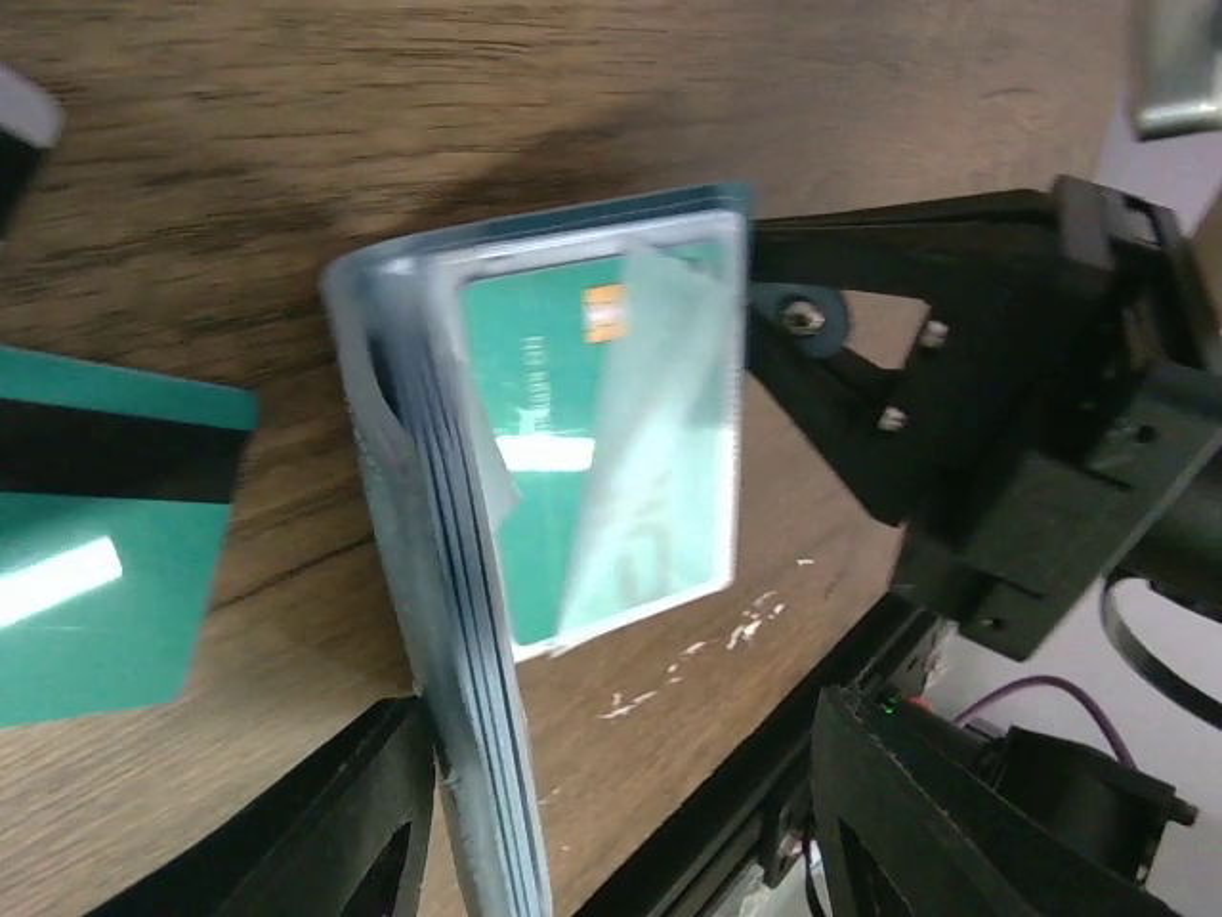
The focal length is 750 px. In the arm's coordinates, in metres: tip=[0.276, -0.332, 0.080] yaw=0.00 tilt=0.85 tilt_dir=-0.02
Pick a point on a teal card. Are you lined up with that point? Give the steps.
Teal card: pixel (613, 402)
Where the gripper would land if lowered vertically: (495, 653)
Gap right in the picture: about 0.048 m
Gap up in the picture: about 0.020 m
Picture right, in the arm's axes = (cos(yaw), sin(yaw)) = (cos(0.00), sin(0.00)) = (1.000, 0.000)
Picture up, in the arm's axes = (-sin(yaw), cos(yaw)) = (0.000, 1.000)
Move = gap right * picture right + gap up * picture up = 0.048 * (1.000, 0.000) + 0.020 * (0.000, 1.000) = (0.048, 0.020) m
New position = tip + move = (0.276, -0.332) + (0.048, 0.020) = (0.324, -0.312) m
Length of the move = sqrt(0.048^2 + 0.020^2) = 0.052 m
Lined up (within 0.02 m)? 0.052 >= 0.02, so no
